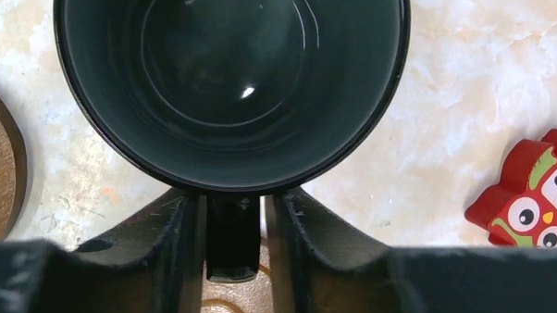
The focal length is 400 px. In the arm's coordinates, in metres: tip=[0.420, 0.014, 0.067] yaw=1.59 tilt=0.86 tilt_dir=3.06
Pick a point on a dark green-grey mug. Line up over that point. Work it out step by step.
Dark green-grey mug: at (230, 36)
Spot straight below the gripper: (237, 168)
Error right in the image ≈ -0.003 m
Error up in the image ≈ 0.046 m
Image right, in the arm's axes = (cos(yaw), sin(yaw)) = (cos(1.59), sin(1.59)) = (-0.019, 1.000)
Image up, in the arm's axes = (-sin(yaw), cos(yaw)) = (-1.000, -0.019)
Move = error right × image right + error up × image up = -0.003 × (-0.019, 1.000) + 0.046 × (-1.000, -0.019) = (-0.046, -0.004) m
New position = tip + move = (0.420, 0.014) + (-0.046, -0.004) = (0.374, 0.010) m
Length of the move = √((-0.046)² + (-0.004)²) = 0.046 m
Already lined up (within 0.02 m)? 0.046 ≥ 0.02, so no
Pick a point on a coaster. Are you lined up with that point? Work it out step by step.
Coaster: at (230, 309)
Spot straight below the gripper: (237, 168)
Error right in the image ≈ 0.002 m
Error up in the image ≈ -0.076 m
Image right, in the arm's axes = (cos(yaw), sin(yaw)) = (cos(1.59), sin(1.59)) = (-0.019, 1.000)
Image up, in the arm's axes = (-sin(yaw), cos(yaw)) = (-1.000, -0.019)
Move = error right × image right + error up × image up = 0.002 × (-0.019, 1.000) + (-0.076) × (-1.000, -0.019) = (0.076, 0.003) m
New position = tip + move = (0.420, 0.014) + (0.076, 0.003) = (0.496, 0.017) m
Length of the move = √(0.076² + 0.003²) = 0.076 m
Lined up (within 0.02 m)? 0.076 ≥ 0.02, so no
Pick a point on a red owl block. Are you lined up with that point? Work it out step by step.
Red owl block: at (554, 194)
Spot straight below the gripper: (237, 168)
Error right in the image ≈ 0.164 m
Error up in the image ≈ -0.021 m
Image right, in the arm's axes = (cos(yaw), sin(yaw)) = (cos(1.59), sin(1.59)) = (-0.019, 1.000)
Image up, in the arm's axes = (-sin(yaw), cos(yaw)) = (-1.000, -0.019)
Move = error right × image right + error up × image up = 0.164 × (-0.019, 1.000) + (-0.021) × (-1.000, -0.019) = (0.018, 0.164) m
New position = tip + move = (0.420, 0.014) + (0.018, 0.164) = (0.438, 0.178) m
Length of the move = √(0.018² + 0.164²) = 0.165 m
Lined up (within 0.02 m)? 0.165 ≥ 0.02, so no
